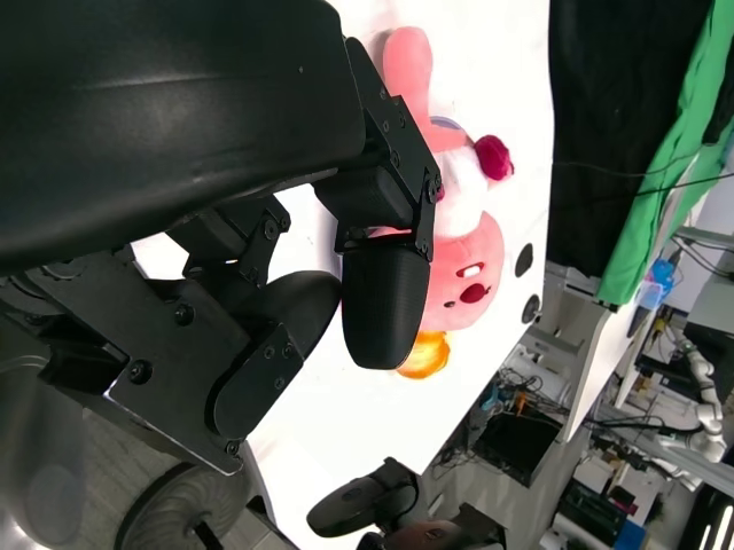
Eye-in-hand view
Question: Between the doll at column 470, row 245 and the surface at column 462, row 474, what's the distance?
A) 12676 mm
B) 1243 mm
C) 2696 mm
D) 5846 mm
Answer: C)

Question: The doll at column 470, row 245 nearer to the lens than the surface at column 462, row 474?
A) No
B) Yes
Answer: B)

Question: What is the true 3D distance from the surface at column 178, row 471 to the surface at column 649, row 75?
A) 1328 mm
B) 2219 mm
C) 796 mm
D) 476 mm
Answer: A)

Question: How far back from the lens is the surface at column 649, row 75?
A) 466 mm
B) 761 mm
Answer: B)

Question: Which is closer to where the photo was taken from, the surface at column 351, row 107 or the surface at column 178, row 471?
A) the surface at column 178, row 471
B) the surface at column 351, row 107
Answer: B)

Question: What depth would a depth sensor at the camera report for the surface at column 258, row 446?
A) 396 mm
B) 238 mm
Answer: A)

